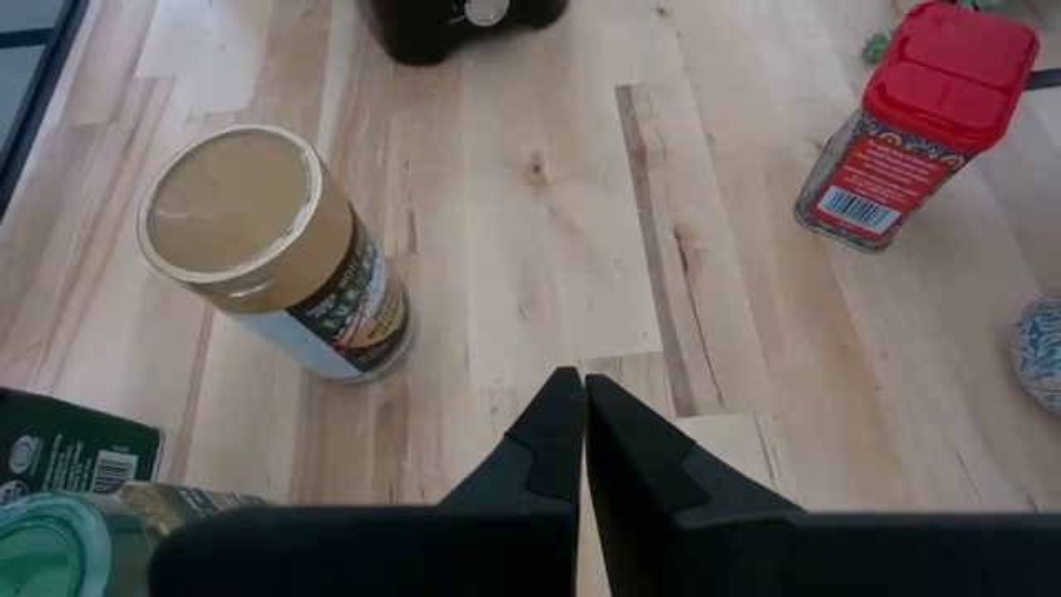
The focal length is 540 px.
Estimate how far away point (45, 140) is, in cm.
33.3
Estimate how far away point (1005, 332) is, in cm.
23.7
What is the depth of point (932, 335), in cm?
24.0
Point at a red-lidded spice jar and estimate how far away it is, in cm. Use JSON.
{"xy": [945, 88], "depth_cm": 19.5}
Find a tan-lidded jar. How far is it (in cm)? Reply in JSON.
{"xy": [252, 232], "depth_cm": 16.3}
